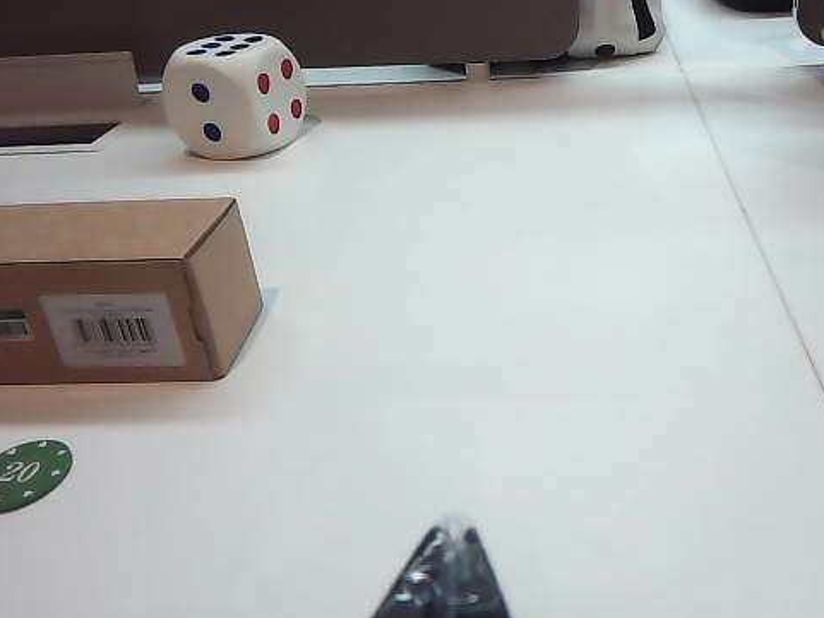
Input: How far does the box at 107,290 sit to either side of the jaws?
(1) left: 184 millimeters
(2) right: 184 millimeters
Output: 1
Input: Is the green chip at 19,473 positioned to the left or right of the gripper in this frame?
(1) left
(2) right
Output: 1
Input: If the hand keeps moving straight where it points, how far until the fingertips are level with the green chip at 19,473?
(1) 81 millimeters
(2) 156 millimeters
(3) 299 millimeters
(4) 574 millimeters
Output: 2
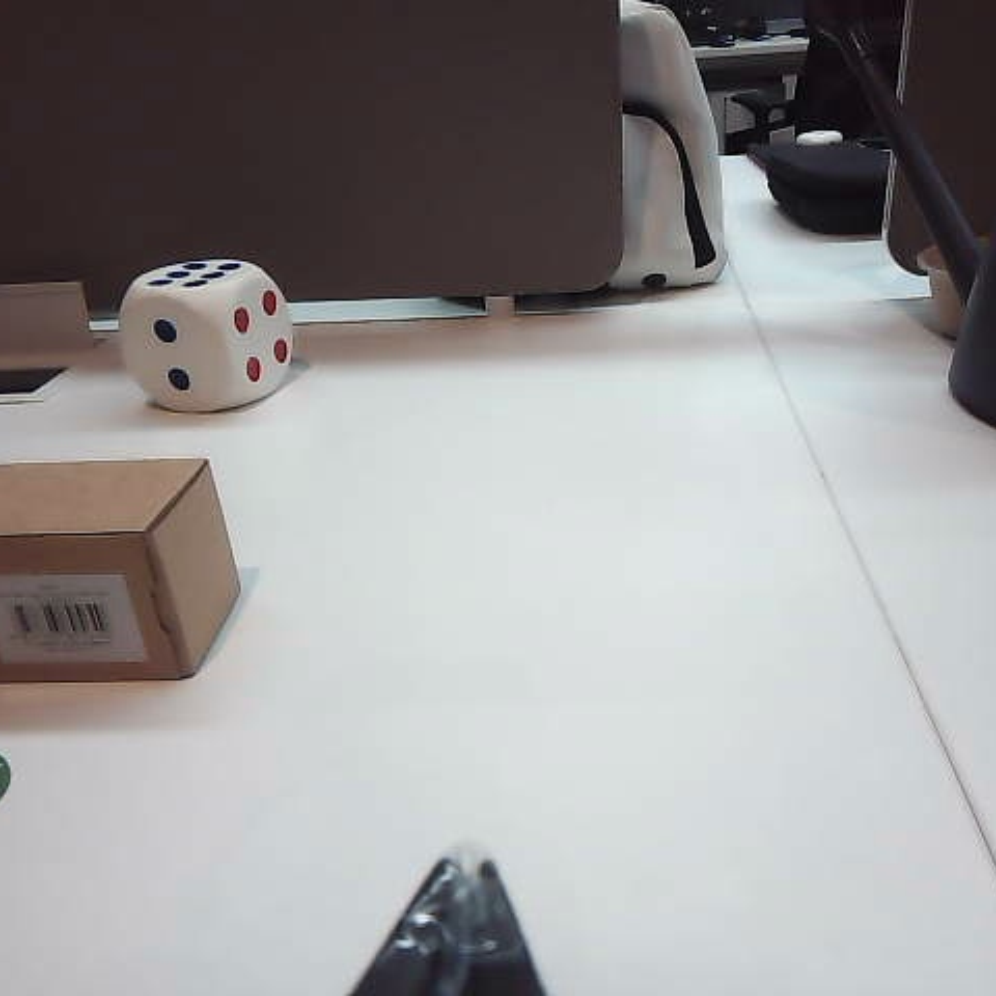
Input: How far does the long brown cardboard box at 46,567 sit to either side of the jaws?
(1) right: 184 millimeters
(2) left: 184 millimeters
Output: 2
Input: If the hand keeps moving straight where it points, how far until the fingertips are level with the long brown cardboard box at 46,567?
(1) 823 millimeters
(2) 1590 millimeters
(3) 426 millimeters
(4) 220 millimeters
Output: 4
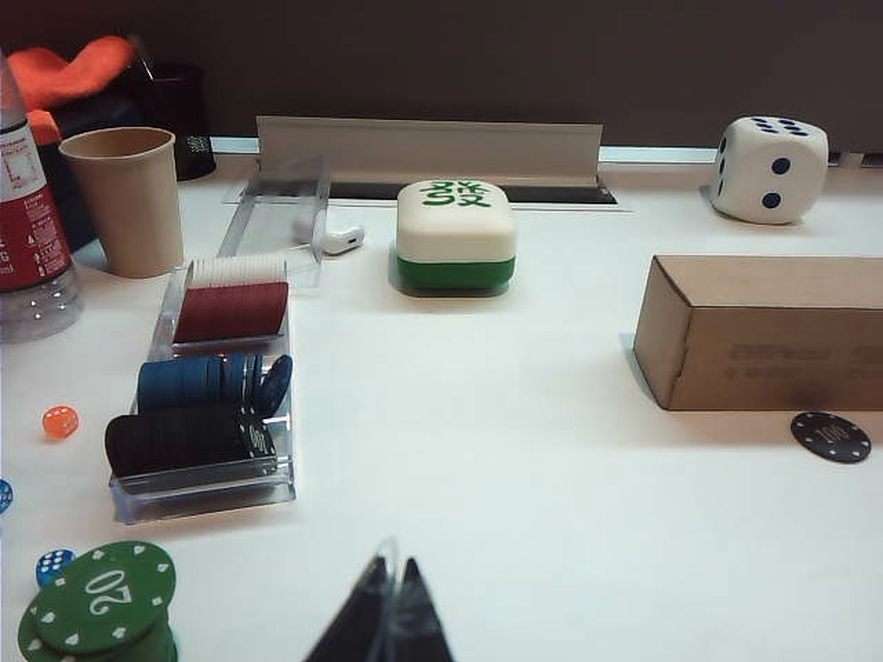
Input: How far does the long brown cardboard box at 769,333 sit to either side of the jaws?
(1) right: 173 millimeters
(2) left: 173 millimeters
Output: 1
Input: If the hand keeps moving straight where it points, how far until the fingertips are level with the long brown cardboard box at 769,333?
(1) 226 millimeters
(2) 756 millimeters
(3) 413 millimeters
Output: 1
